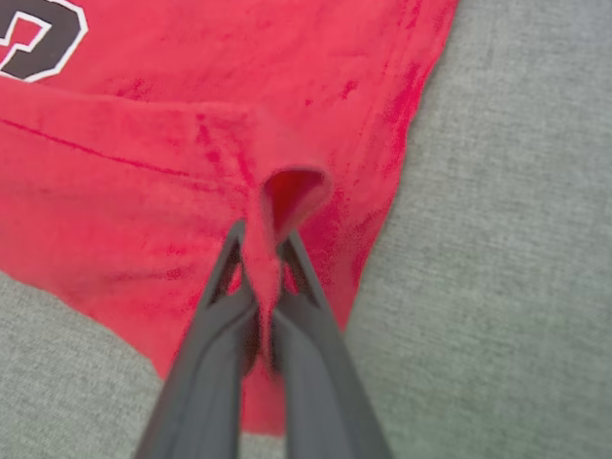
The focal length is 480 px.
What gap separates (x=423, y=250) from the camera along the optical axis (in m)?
0.14

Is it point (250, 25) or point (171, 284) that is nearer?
point (171, 284)

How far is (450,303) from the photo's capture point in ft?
0.45

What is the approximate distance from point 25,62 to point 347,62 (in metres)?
0.13

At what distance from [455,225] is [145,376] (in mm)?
102

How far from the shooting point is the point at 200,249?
0.439 feet

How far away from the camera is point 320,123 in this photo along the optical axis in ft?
0.51

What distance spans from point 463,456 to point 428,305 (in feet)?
0.12

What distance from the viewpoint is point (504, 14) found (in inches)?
6.61

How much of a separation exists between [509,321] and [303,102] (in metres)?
0.09

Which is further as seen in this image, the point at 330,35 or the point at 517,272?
the point at 330,35

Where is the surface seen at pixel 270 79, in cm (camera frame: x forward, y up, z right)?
(16.5, 5.4, -1.3)

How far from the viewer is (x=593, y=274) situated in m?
0.14

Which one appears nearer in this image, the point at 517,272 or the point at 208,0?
the point at 517,272

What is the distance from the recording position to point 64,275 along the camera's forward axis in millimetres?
149

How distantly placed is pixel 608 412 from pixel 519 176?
0.07 meters

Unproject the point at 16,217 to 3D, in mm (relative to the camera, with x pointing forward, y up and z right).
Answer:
(151, 4, -99)

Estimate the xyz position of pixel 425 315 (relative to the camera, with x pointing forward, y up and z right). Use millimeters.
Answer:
(136, -23, 32)

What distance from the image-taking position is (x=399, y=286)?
0.454 ft

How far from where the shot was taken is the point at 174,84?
0.17 metres

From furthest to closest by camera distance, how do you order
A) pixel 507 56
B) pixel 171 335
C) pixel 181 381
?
pixel 507 56, pixel 171 335, pixel 181 381

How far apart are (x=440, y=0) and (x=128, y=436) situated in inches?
6.94

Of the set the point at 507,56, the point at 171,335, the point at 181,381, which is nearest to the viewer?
the point at 181,381
